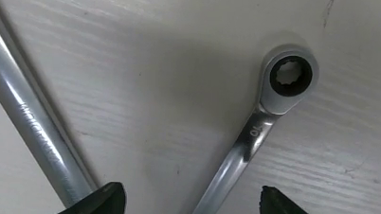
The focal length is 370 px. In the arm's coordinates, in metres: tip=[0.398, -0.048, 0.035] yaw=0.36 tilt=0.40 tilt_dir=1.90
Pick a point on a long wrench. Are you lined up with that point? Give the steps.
Long wrench: at (25, 123)
Going straight down, the gripper lands at: (190, 165)
Gap right in the image ≈ -0.069 m
Gap up in the image ≈ 0.022 m
Image right, in the arm's axes = (cos(yaw), sin(yaw)) = (cos(0.36), sin(0.36)) = (0.936, 0.352)
Image up, in the arm's axes = (-sin(yaw), cos(yaw)) = (-0.352, 0.936)
Move = gap right × image right + gap up × image up = -0.069 × (0.936, 0.352) + 0.022 × (-0.352, 0.936) = (-0.072, -0.004) m
Goal = tip + move = (0.398, -0.048) + (-0.072, -0.004) = (0.326, -0.052) m
Length of the move = √((-0.072)² + (-0.004)²) = 0.072 m
Lined up (within 0.02 m)? 0.072 ≥ 0.02, so no
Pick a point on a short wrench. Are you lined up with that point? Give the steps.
Short wrench: at (237, 169)
Going straight down, the gripper lands at: (190, 165)
Gap right in the image ≈ 0.022 m
Gap up in the image ≈ 0.000 m
Image right, in the arm's axes = (cos(yaw), sin(yaw)) = (cos(0.36), sin(0.36)) = (0.936, 0.352)
Image up, in the arm's axes = (-sin(yaw), cos(yaw)) = (-0.352, 0.936)
Move = gap right × image right + gap up × image up = 0.022 × (0.936, 0.352) + 0.000 × (-0.352, 0.936) = (0.021, 0.008) m
Goal = tip + move = (0.398, -0.048) + (0.021, 0.008) = (0.419, -0.040) m
Length of the move = √(0.021² + 0.008²) = 0.022 m
Lined up (within 0.02 m)? 0.022 ≥ 0.02, so no
